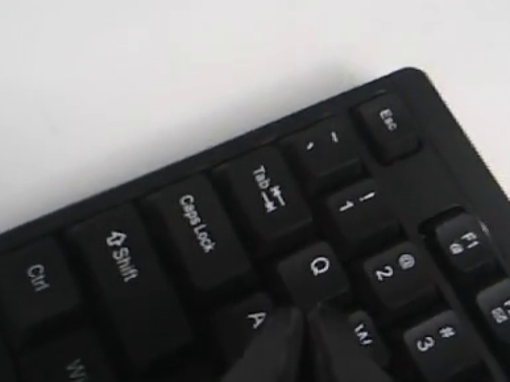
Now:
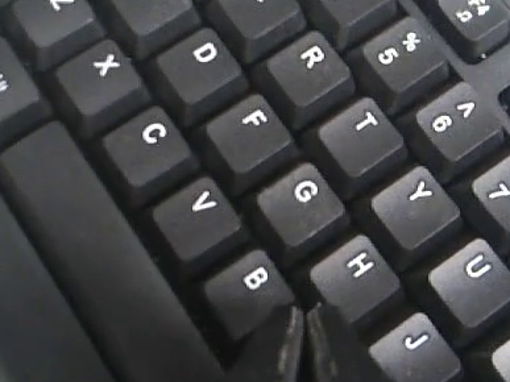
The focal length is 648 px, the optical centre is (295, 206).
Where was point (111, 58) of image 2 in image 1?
out of view
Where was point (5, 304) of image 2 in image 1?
out of view
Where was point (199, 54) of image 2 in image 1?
out of view
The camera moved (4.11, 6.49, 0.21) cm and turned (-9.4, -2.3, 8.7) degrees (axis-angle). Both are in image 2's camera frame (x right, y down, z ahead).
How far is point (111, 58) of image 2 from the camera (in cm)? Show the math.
Same point in image 1: out of view, so can't triangulate
Depth by eye ~ 14.1 cm
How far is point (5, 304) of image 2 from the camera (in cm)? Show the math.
Same point in image 1: out of view, so can't triangulate
Depth by eye ~ 13.2 cm
